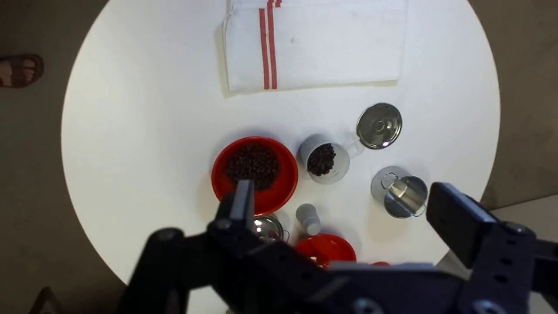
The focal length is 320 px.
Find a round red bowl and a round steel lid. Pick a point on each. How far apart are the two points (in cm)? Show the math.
Round red bowl: pixel (270, 199), depth ≈ 63.2 cm
Round steel lid: pixel (378, 127), depth ≈ 64.4 cm
Gap across the image ≈ 26.1 cm
Depth gap = 64.4 - 63.2 = 1.2 cm
Total distance = √(gap across the image² + depth gap²) = √(26.1² + 1.2²) = 26.1 cm
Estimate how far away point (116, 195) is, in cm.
62.7
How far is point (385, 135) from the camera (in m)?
0.647
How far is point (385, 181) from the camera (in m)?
0.665
